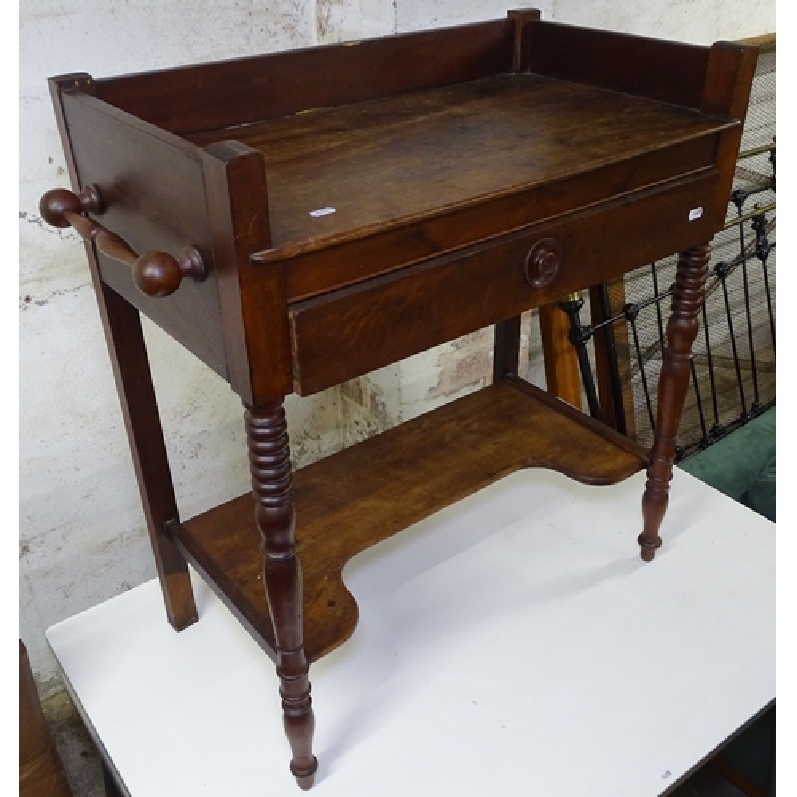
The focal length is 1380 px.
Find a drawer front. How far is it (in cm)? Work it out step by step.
Location: (491, 281)
Opposite edges: (294, 354), (714, 201)
Size in pixels = √((714 - 294)² + (354 - 201)²) = 447 px
Actual size ≈ 55.2 cm
Distance = focal length × actual size / size in pixels = 1380 × 55.2 / 447 = 170.4 cm
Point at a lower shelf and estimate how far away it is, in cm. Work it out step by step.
Location: (399, 498)
Opposite edges: (208, 581), (590, 418)
Size in pixels = √((590 - 208)² + (581 - 418)²) = 415 px
Actual size ≈ 64.6 cm
Distance = focal length × actual size / size in pixels = 1380 × 64.6 / 415 = 214.8 cm
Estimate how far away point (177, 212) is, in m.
1.55
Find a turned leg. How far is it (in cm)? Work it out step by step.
Location: (281, 576)
Opposite edges: (265, 407), (306, 786)
Size in pixels = √((306 - 265)² + (786 - 407)²) = 381 px
Actual size ≈ 46.6 cm
Distance = focal length × actual size / size in pixels = 1380 × 46.6 / 381 = 168.8 cm
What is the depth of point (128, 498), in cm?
233.6
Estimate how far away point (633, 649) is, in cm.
206.9
